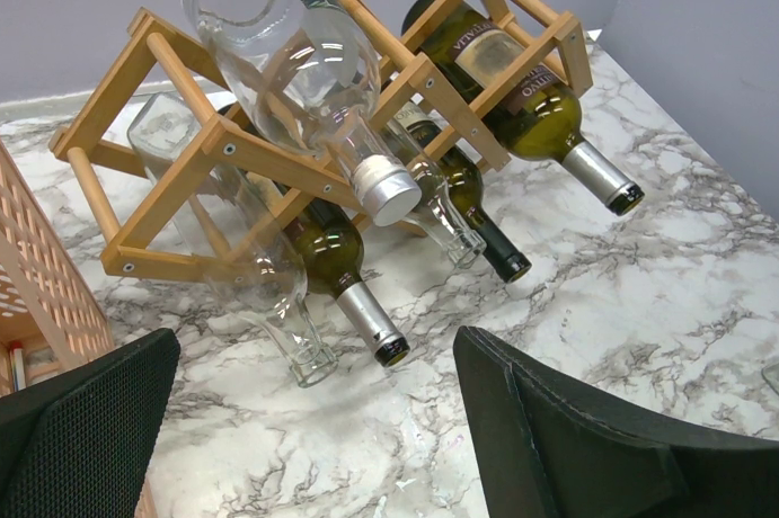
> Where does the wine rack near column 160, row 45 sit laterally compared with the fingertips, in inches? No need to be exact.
4 in to the left.
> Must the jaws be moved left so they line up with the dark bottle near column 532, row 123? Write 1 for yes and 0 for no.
0
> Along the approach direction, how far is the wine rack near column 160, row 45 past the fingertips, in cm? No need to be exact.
About 24 cm.
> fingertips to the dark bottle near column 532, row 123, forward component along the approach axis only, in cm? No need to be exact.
About 30 cm.
